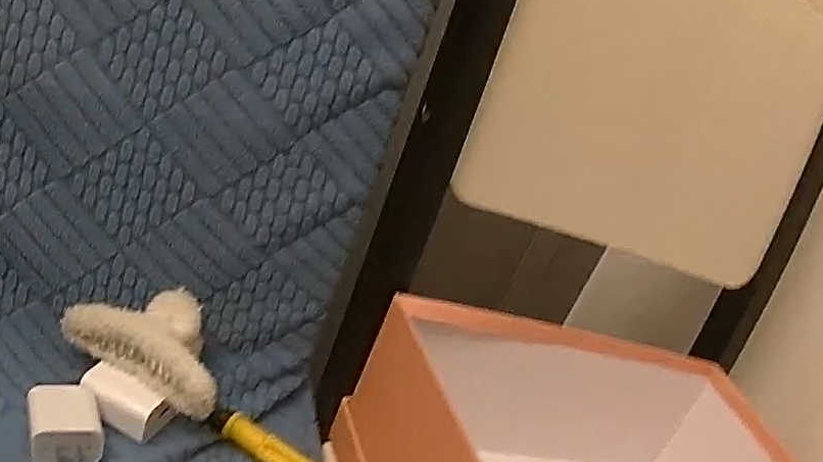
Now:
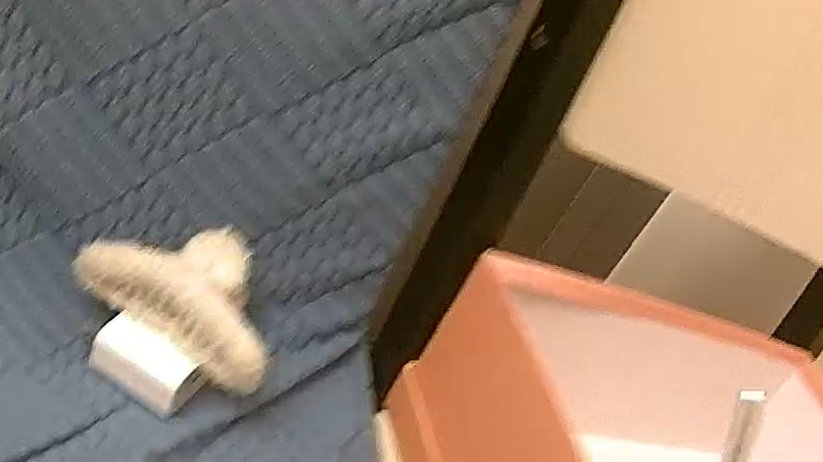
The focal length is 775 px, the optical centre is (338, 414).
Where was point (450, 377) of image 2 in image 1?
[376, 407]
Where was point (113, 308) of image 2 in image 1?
[93, 358]
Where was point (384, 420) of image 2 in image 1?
[329, 449]
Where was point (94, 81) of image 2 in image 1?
[71, 175]
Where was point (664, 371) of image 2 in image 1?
[576, 392]
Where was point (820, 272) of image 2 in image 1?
[723, 293]
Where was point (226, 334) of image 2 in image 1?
[182, 370]
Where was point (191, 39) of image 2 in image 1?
[145, 138]
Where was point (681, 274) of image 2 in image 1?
[621, 319]
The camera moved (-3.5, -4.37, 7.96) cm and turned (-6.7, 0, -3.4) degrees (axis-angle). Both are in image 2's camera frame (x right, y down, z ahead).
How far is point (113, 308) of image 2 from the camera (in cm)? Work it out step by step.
Same point in image 1: (93, 358)
Lens distortion: too large to triangulate
Depth ≈ 40.2 cm
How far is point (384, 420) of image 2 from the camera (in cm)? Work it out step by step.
Same point in image 1: (329, 449)
Lens distortion: small
Corrected for the turn = (329, 449) rotated by (6.7, 0, 3.4) degrees = (330, 358)
Disparity in y = 358 - 420 = -62 px
Pixels from centre = 358 - 414 = -56 px
Depth = (focal length × move down - pixels from centre × move ahead) / disparity = (775 × (-4.37) - (-56) × 7.96) / (-62) = (-3386.75 - (-445.76)) / (-62) = -2940.99 / (-62) = 47.4 cm
